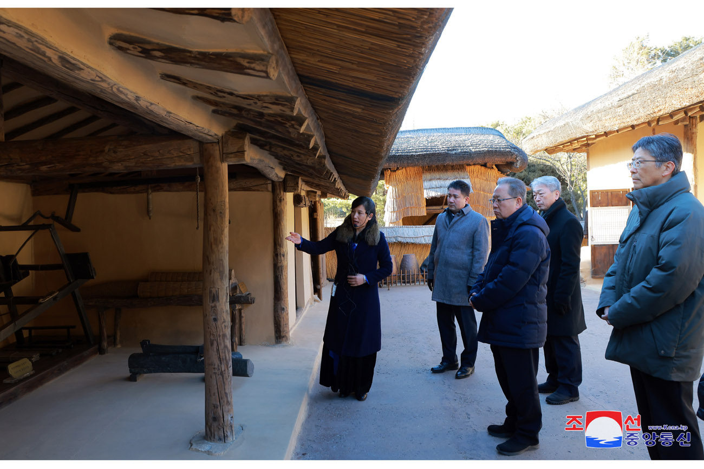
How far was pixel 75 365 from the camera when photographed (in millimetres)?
4887

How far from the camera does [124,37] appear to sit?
6.62 ft

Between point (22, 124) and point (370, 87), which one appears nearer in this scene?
point (370, 87)

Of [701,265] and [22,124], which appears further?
[22,124]

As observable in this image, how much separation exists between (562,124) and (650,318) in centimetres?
975

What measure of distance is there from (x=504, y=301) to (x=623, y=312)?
716 millimetres

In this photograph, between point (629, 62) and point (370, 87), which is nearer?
point (370, 87)

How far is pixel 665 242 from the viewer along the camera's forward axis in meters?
2.21

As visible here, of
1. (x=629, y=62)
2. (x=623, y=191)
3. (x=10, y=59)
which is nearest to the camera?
(x=10, y=59)

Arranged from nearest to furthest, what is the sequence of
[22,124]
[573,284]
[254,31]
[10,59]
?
[254,31], [10,59], [573,284], [22,124]

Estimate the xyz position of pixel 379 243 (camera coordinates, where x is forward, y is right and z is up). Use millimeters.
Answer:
(4039, 250, -85)

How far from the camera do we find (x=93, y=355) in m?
5.32

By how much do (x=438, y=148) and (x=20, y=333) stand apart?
37.3 ft

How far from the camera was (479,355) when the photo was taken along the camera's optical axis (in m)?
5.44

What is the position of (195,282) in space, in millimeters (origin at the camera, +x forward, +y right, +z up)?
(5426, -1885, -576)

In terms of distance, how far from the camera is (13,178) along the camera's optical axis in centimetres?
521

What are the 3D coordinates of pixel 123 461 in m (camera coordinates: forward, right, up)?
(2.81, -1.43, -1.41)

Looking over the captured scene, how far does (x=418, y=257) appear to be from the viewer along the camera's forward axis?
13.4 meters

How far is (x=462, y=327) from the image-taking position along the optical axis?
4.50 m

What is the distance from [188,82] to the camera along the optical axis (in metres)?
2.51

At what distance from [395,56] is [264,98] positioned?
2.72ft

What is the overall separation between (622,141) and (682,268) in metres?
9.07

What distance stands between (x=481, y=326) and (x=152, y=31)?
260 centimetres
